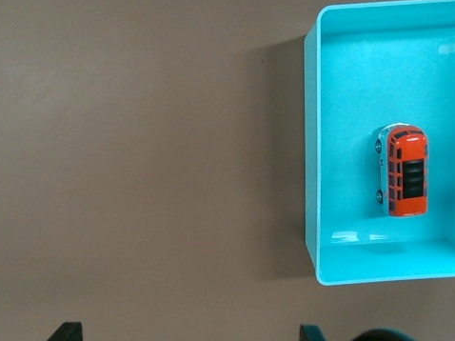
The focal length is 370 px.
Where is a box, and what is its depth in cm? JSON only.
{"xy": [359, 102], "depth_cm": 49.8}
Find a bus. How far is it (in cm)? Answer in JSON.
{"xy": [408, 170], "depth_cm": 45.1}
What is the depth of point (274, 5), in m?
0.467
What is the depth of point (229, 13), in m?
0.468
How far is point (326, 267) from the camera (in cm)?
49.1
